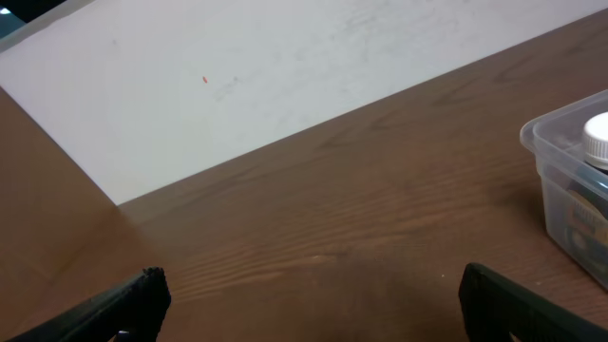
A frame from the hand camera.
How far forward, along the gripper's axis, is the white cap at pixel 594,123 from the tips of the jaws? I need it in mm. Answer in JSON. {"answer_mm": 94}
For alignment with the white cap at pixel 594,123, would you move the gripper left or right? Answer in JSON. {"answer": "right"}
Estimate the vertical offset, in the tool frame, from the end-effector axis to the white cap at pixel 594,123. I need it in mm. Answer in JSON. Count up as positive. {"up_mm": 22}
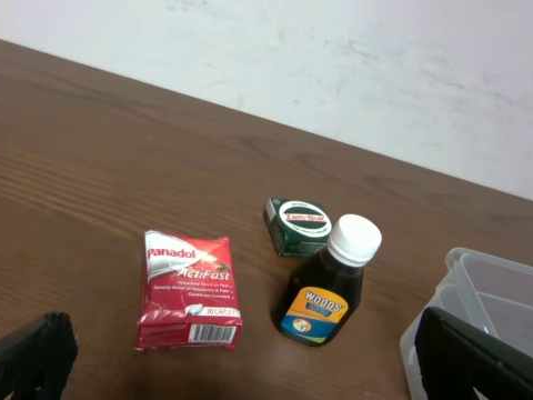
How far forward, along the gripper's axis, is the white cap at pixel 356,237 from the tips of the jaws? I need it in mm. Answer in JSON. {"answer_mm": 120}
For alignment with the white cap at pixel 356,237, would you move the gripper left or right? Answer in JSON. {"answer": "right"}
